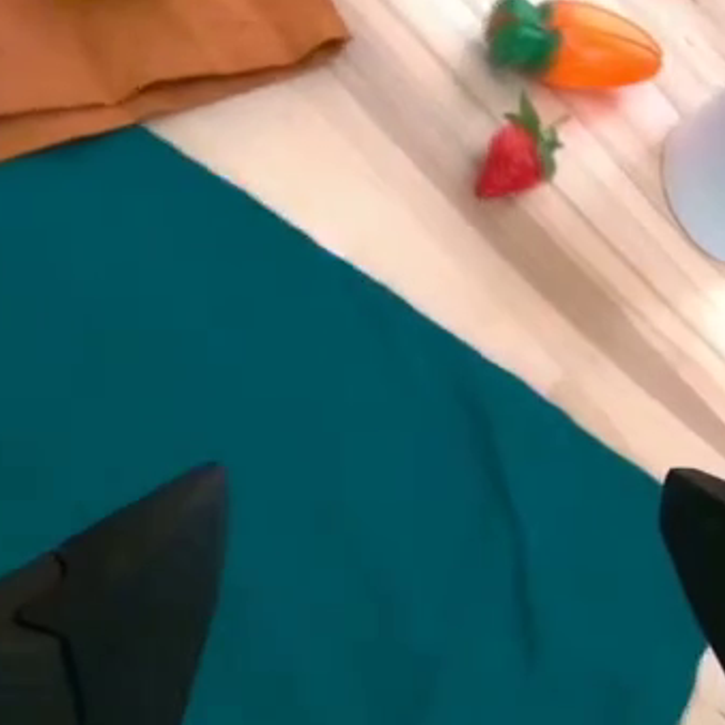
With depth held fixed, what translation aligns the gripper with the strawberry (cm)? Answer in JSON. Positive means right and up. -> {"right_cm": 5.4, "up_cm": 3.5}
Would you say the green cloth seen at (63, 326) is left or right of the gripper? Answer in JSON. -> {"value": "left"}
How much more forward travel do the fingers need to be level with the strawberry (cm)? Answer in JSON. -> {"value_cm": 23.0}
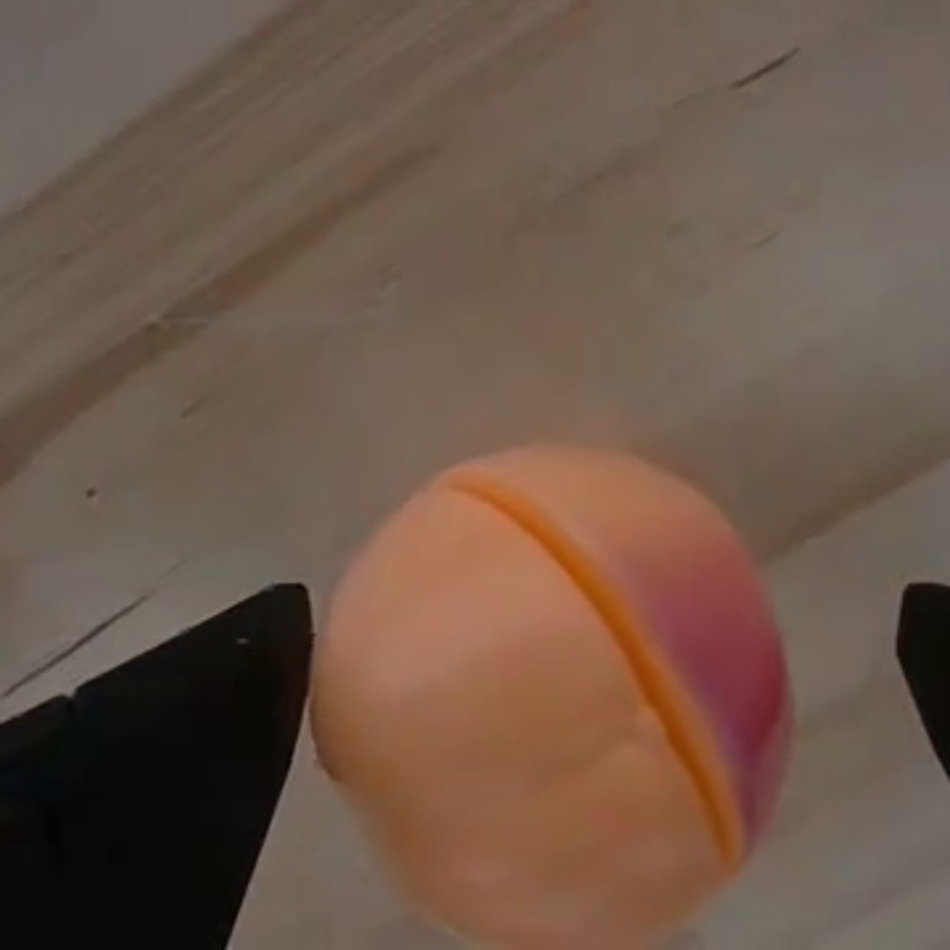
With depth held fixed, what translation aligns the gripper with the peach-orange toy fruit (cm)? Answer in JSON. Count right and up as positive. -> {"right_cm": -0.8, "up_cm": -0.1}
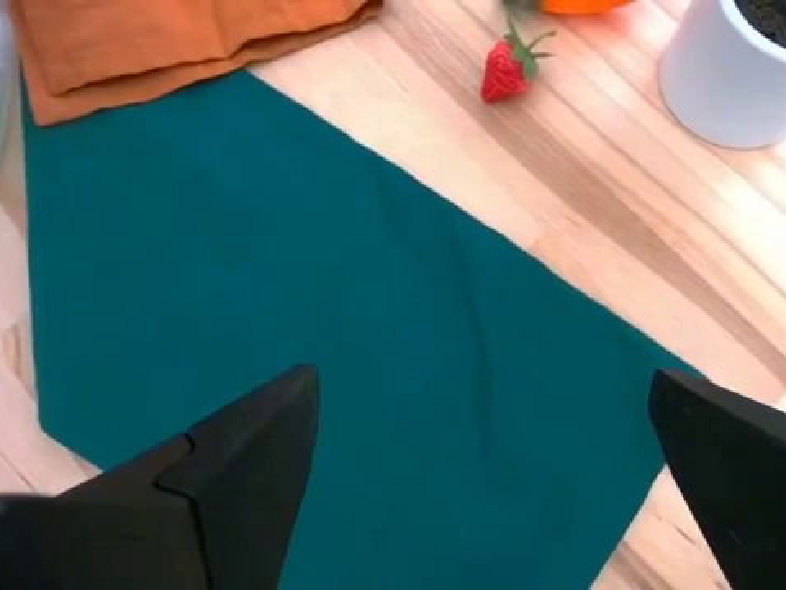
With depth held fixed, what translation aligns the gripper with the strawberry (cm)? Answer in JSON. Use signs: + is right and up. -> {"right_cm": 3.6, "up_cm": 7.5}
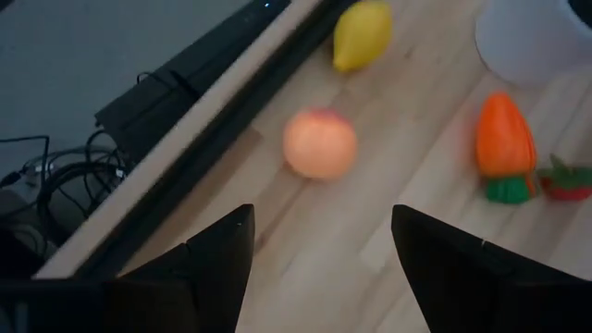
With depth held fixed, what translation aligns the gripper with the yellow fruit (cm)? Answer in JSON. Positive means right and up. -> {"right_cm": 3.9, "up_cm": 8.1}
